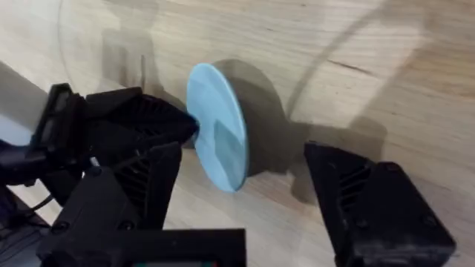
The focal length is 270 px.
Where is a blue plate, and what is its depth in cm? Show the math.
Position in the image: (213, 107)
Edges: (205, 64), (231, 191)
Size in the image = √((231 − 205)² + (191 − 64)²) = 130 px
Actual size ≈ 11.0 cm
Distance from the camera = focal length × actual size ÷ size in the image = 270 × 11.0 ÷ 130 = 22.8 cm
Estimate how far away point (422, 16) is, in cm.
17.1
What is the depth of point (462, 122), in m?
0.17
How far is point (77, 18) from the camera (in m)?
0.35
